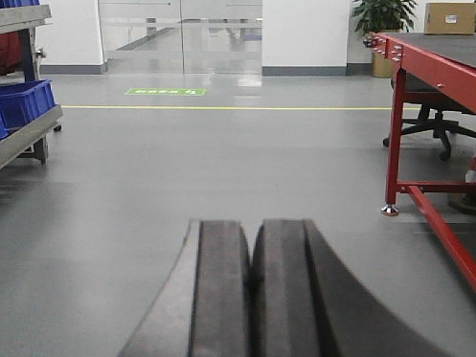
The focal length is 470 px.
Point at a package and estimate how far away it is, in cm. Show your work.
Position in the image: (445, 17)
Edge pixels: (425, 18), (474, 18)
Size in pixels = 474 - 425 = 49 px
Actual size ≈ 23.3 cm
Depth = focal length · actual size / size in pixels = 470 · 23.3 / 49 = 223.5 cm
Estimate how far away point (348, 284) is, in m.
0.088
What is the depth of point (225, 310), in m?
0.082
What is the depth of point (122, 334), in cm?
142.1
